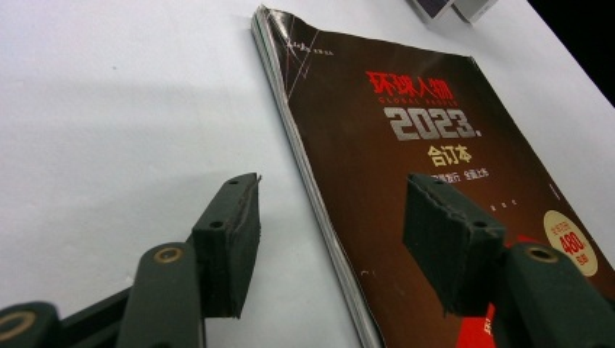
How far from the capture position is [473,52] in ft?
0.989

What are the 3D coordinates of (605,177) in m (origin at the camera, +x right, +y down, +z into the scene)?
(0.288, 0.003, 0.302)

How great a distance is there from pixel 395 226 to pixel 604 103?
47.4cm

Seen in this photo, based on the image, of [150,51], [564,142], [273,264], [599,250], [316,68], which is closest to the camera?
[273,264]

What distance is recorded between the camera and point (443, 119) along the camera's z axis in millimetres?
210

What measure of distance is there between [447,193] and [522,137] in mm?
218

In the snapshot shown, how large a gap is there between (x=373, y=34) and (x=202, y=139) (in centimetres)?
16.6

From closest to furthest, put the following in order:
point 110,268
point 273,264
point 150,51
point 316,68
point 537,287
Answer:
point 537,287 → point 110,268 → point 273,264 → point 150,51 → point 316,68

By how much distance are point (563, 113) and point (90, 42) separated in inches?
16.50

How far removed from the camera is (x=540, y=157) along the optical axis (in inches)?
10.19

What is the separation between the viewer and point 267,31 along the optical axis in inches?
6.30

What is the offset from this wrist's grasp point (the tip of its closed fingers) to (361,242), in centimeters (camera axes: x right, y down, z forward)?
(1.4, 2.2, 2.0)

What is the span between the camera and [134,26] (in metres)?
0.140

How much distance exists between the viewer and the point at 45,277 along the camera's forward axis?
0.285 feet

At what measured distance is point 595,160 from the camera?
31.2cm

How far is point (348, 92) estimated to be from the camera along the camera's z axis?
178 mm

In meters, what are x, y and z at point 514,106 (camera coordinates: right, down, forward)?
(0.189, -0.062, 0.285)

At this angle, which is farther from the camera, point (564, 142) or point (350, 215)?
point (564, 142)

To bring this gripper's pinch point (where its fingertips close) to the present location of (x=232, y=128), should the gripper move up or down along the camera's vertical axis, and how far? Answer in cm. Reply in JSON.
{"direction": "up", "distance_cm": 2.8}

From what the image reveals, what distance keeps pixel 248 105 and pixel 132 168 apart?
0.059 m

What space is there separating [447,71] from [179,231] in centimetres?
23.0

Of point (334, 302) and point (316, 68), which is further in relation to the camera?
point (316, 68)

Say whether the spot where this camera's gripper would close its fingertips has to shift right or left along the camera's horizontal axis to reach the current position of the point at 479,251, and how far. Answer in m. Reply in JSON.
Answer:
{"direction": "right", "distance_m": 0.028}

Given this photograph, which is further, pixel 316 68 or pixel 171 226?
pixel 316 68

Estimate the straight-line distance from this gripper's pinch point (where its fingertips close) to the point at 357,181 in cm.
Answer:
3.9

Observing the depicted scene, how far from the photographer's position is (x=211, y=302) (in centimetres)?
6.8

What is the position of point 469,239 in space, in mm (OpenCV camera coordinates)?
(35, 14, 68)
